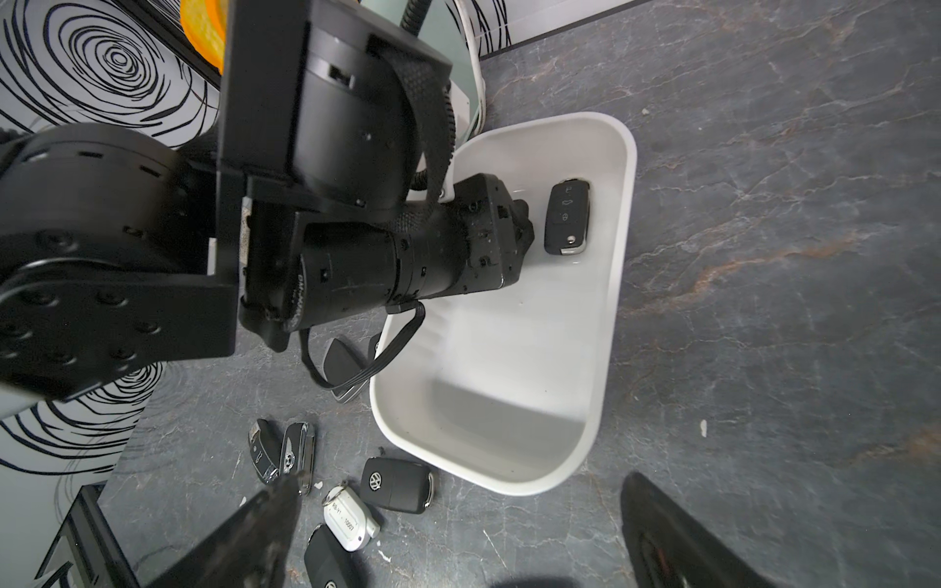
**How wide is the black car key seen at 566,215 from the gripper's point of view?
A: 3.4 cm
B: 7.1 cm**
A: 3.4 cm

